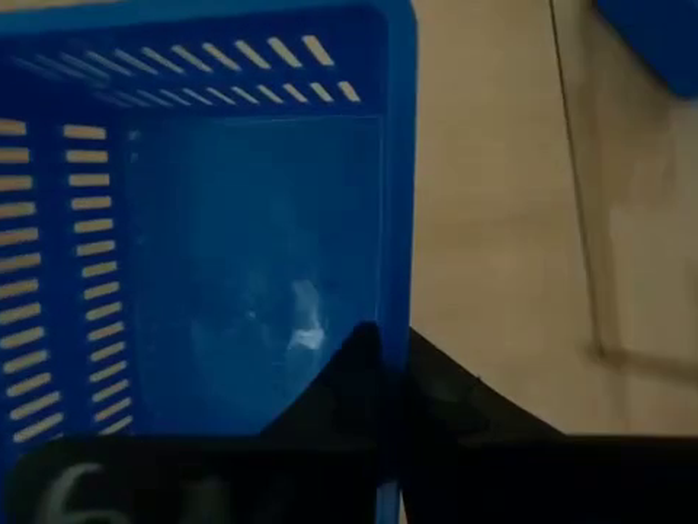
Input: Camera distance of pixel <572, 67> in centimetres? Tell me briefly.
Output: Pixel <572, 67> lies at roughly 28.2 cm from the camera.
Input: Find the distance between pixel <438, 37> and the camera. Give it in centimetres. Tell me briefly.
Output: Pixel <438, 37> sits 23.8 cm from the camera.
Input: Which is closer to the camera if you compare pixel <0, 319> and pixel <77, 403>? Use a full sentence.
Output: Weighing pixel <0, 319> against pixel <77, 403> for camera distance, the nearer is pixel <0, 319>.
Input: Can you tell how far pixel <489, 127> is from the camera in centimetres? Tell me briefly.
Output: In camera coordinates, pixel <489, 127> has a depth of 24.6 cm.
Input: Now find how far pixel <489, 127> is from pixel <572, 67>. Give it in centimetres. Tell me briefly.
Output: Between pixel <572, 67> and pixel <489, 127>, the distance is 8.4 cm.
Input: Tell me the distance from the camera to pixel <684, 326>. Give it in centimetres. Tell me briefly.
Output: The depth of pixel <684, 326> is 27.4 cm.
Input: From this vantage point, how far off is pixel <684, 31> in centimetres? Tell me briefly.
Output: The camera depth at pixel <684, 31> is 24.7 cm.
